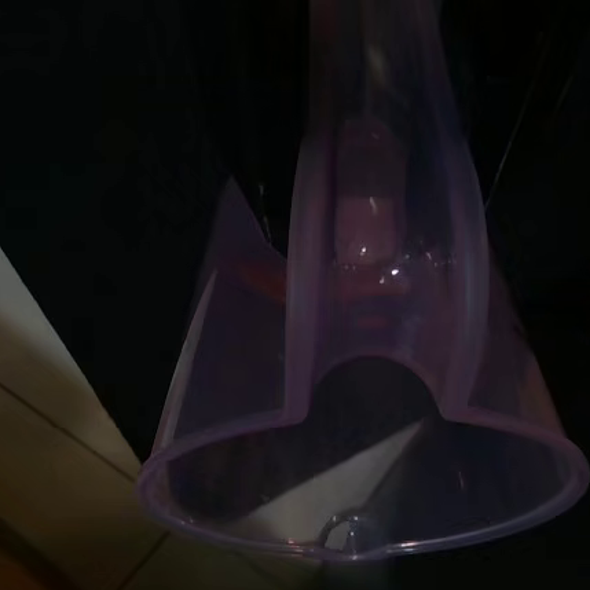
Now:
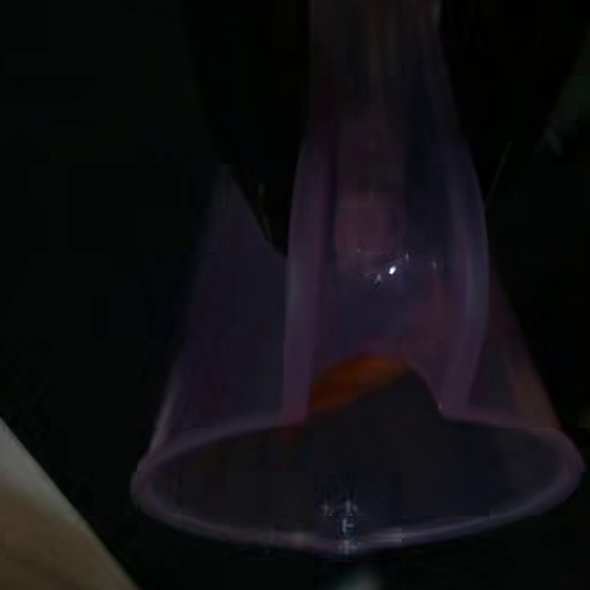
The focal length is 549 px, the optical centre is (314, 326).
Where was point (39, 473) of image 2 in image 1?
[40, 322]
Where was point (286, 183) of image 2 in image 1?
on the gripper
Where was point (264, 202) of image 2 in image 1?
on the gripper
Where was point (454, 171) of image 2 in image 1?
on the gripper
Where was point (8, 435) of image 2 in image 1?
[14, 280]
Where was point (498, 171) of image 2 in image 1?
on the gripper
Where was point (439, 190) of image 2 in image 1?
on the gripper
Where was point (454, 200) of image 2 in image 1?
on the gripper
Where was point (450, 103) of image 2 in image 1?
on the gripper
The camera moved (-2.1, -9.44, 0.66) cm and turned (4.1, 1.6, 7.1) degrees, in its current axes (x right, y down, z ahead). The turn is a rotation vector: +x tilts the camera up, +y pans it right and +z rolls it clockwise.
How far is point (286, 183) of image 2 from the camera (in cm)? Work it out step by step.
Same point in image 1: it moves with the camera, so can't triangulate
Depth ≈ 7.1 cm
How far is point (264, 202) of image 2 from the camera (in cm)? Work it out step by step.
Same point in image 1: it moves with the camera, so can't triangulate
Depth ≈ 7.1 cm
